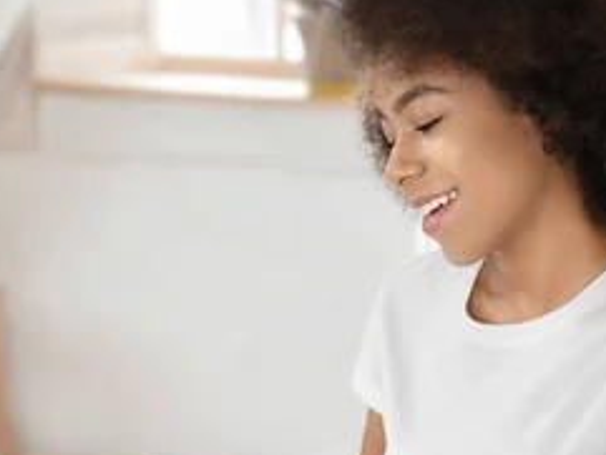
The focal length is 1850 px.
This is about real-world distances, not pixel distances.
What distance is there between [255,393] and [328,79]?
1.99ft

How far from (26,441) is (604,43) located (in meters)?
2.55

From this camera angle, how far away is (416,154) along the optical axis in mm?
1372

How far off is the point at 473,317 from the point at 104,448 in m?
2.26

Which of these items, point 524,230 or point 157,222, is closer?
point 524,230

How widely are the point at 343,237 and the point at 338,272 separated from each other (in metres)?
0.07

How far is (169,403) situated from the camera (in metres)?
3.56

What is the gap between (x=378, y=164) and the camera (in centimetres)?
157

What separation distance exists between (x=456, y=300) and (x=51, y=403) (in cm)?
229

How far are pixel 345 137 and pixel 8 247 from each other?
2.47 feet

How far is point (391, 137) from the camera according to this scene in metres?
1.45

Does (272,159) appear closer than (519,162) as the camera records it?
No

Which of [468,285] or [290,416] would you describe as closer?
[468,285]

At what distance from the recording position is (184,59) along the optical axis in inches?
146

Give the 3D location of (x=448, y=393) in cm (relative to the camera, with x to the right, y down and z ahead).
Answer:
(11, 13, 141)

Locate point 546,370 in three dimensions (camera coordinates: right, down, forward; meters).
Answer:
(0.18, 0.11, 1.36)

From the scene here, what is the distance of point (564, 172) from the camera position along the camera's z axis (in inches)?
54.8

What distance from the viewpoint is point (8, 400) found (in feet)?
12.1

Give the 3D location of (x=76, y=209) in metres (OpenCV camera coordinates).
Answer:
(-0.43, -0.03, 3.56)

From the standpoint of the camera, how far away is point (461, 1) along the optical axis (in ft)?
4.44

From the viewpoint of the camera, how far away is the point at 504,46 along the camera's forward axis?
134cm
